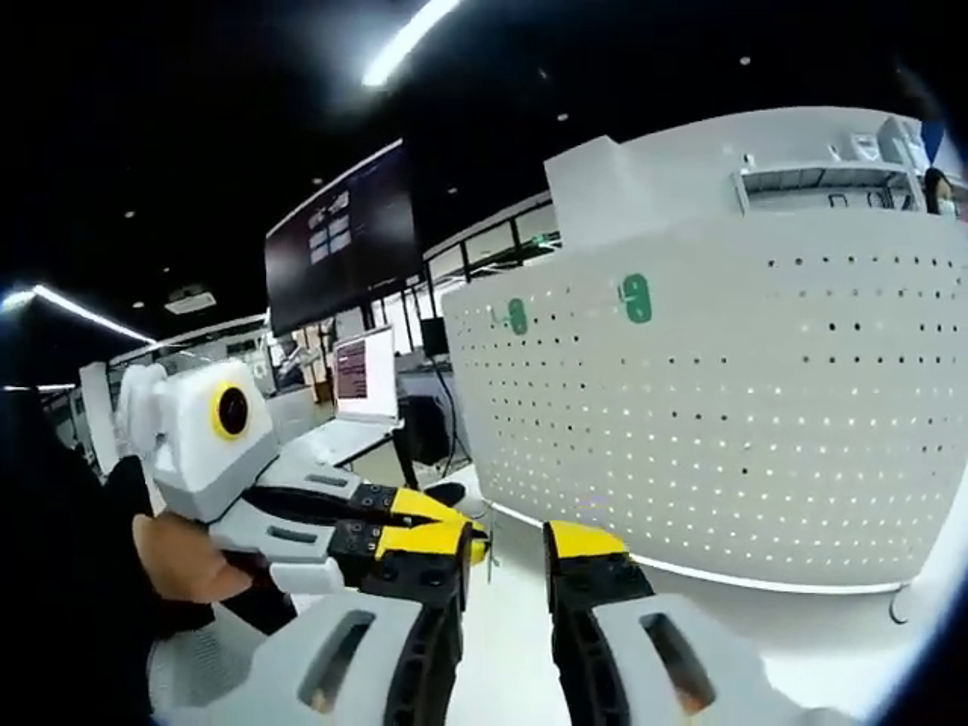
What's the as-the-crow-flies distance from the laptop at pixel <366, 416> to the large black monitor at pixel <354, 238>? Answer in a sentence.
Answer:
The distance of the laptop at pixel <366, 416> from the large black monitor at pixel <354, 238> is about 463 mm.
